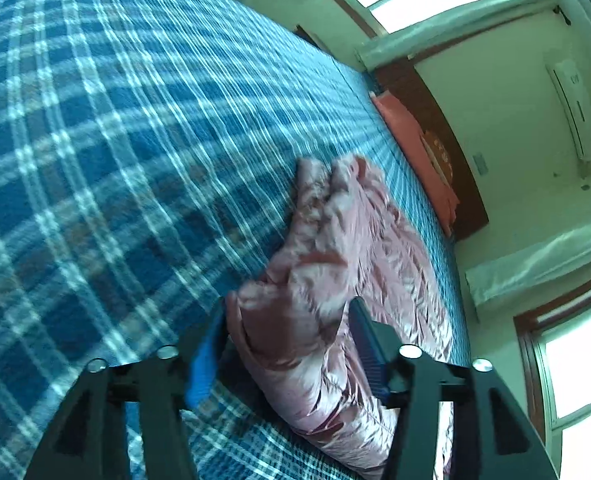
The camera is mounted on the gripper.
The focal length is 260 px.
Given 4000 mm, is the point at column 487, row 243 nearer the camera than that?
Yes.

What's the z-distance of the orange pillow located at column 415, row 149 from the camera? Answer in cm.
127.0 cm.

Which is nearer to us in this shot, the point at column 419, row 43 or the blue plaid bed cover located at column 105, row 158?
The blue plaid bed cover located at column 105, row 158.

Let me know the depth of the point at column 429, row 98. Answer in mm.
1431 mm.

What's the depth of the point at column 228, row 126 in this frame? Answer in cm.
17.5 cm.

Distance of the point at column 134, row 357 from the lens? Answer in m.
0.081 m.

